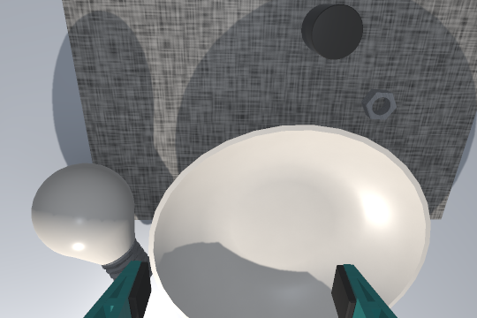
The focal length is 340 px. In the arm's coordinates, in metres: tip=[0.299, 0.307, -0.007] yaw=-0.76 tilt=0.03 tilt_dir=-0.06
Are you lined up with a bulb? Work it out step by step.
Bulb: at (88, 216)
Spot straight below the gripper: (238, 169)
Gap right in the picture ≈ -0.078 m
Gap up in the picture ≈ -0.008 m
Picture right, in the arm's axes = (cos(yaw), sin(yaw)) = (cos(-0.76), sin(-0.76)) = (0.725, -0.689)
Picture up, in the arm's axes = (-sin(yaw), cos(yaw)) = (0.689, 0.725)
Move = gap right · picture right + gap up · picture up = -0.078 · (0.725, -0.689) + (-0.008) · (0.689, 0.725) = (-0.062, 0.048) m
New position = tip + move = (0.299, 0.307) + (-0.062, 0.048) = (0.237, 0.355) m
Distance to move = √((-0.062)² + 0.048²) = 0.078 m
Lined up (within 0.02 m)? 0.078 ≥ 0.02, so no
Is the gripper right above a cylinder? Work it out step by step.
Cylinder: at (332, 30)
Spot straight below the gripper: (238, 169)
Gap right in the picture ≈ 0.043 m
Gap up in the picture ≈ 0.084 m
Picture right, in the arm's axes = (cos(yaw), sin(yaw)) = (cos(-0.76), sin(-0.76)) = (0.725, -0.689)
Picture up, in the arm's axes = (-sin(yaw), cos(yaw)) = (0.689, 0.725)
Move = gap right · picture right + gap up · picture up = 0.043 · (0.725, -0.689) + 0.084 · (0.689, 0.725) = (0.089, 0.031) m
New position = tip + move = (0.299, 0.307) + (0.089, 0.031) = (0.388, 0.338) m
Distance to move = √(0.089² + 0.031²) = 0.094 m
Lined up (within 0.02 m)? 0.094 ≥ 0.02, so no
